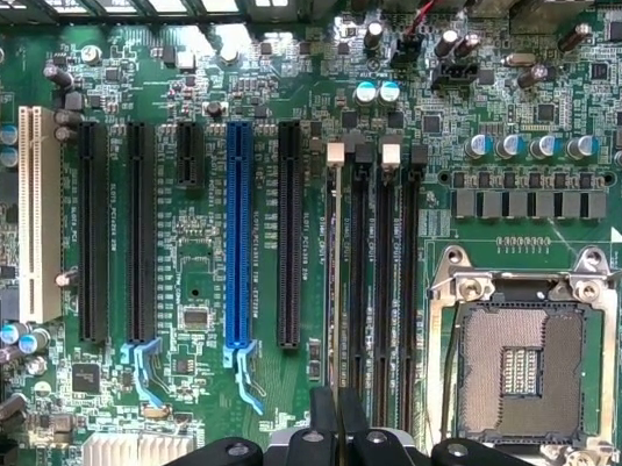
measured depth of the ram at 334,278: 18.5 cm
the white end clip at 335,155 camera depth: 17.1 cm
the open CPU socket at 520,371 depth (from camera): 19.0 cm
